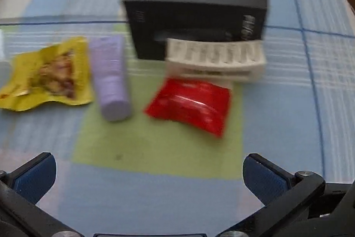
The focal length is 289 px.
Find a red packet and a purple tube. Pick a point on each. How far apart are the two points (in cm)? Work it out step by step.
Red packet: at (188, 105), depth ≈ 23.1 cm
Purple tube: at (109, 76), depth ≈ 26.0 cm
Gap across the image ≈ 7.2 cm
Depth gap = 26.0 - 23.1 = 2.9 cm
Distance = sqrt(gap across the image^2 + depth gap^2) = sqrt(7.2^2 + 2.9^2) = 7.8 cm
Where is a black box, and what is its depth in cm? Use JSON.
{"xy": [195, 9], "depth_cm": 23.2}
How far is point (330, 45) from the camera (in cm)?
27.9
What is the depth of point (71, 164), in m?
0.242
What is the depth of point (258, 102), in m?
0.255
